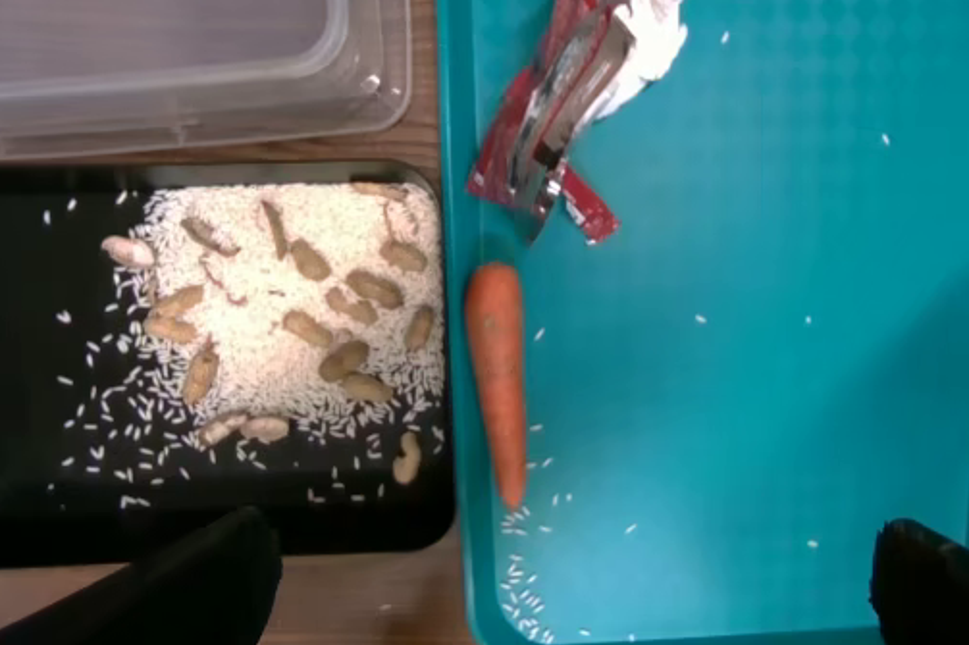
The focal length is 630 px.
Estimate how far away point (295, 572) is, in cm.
34.3
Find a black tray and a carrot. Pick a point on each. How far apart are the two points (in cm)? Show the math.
Black tray: at (33, 264), depth ~ 30.8 cm
Carrot: at (492, 301), depth ~ 29.7 cm
Offset across the image ~ 23.1 cm
Depth offset = 30.8 - 29.7 = 1.1 cm
Total distance = sqrt(offset across the image**2 + depth offset**2) = sqrt(23.1**2 + 1.1**2) = 23.1 cm
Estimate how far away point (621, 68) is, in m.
0.23
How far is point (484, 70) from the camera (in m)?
0.31
